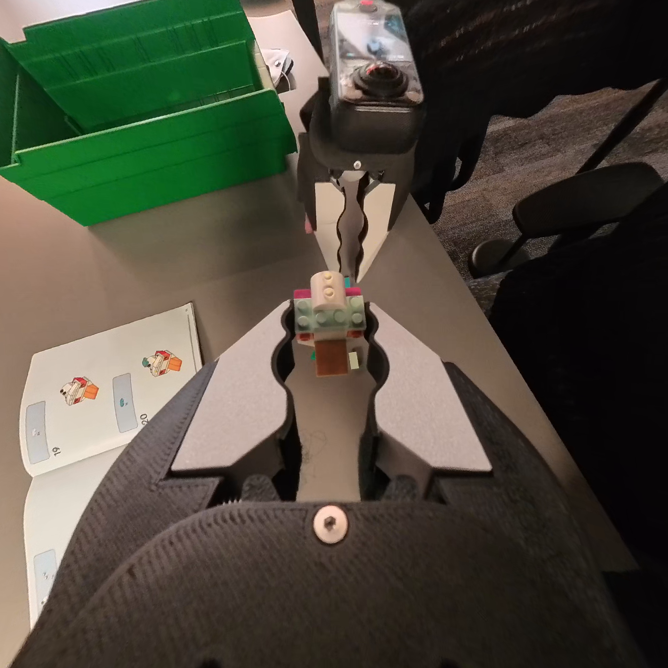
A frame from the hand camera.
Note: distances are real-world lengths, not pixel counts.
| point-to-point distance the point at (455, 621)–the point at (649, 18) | 41.5 centimetres |
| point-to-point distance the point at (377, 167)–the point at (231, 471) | 22.9 centimetres |
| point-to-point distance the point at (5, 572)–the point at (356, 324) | 36.8 centimetres |
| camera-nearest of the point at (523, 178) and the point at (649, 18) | the point at (649, 18) |
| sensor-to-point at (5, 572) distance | 23.5 centimetres |
